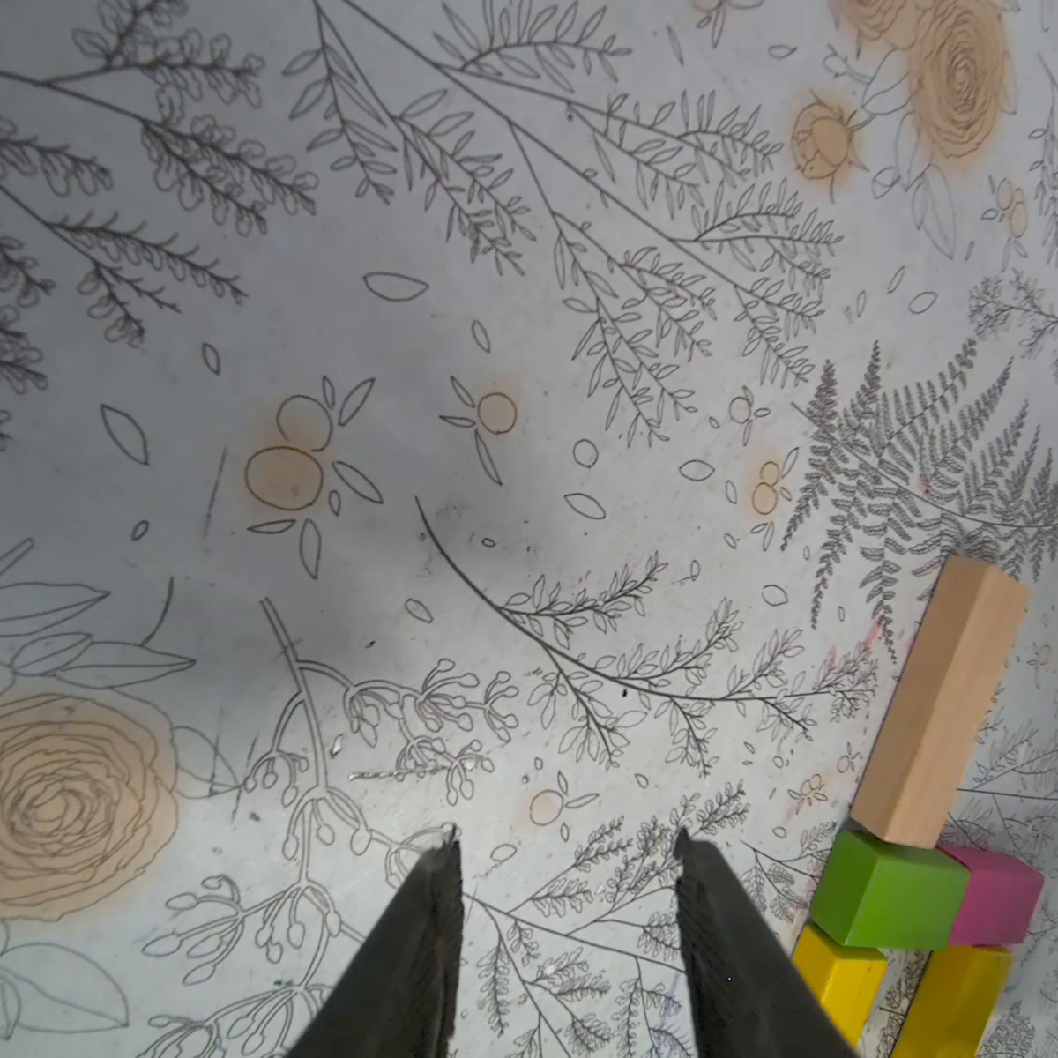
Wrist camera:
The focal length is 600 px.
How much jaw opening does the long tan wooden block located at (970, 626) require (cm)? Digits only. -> 3.0
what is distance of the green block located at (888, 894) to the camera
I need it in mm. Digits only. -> 191
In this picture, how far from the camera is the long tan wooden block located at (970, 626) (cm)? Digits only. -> 18.6
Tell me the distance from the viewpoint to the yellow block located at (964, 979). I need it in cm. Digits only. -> 23.4
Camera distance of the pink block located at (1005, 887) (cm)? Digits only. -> 23.0
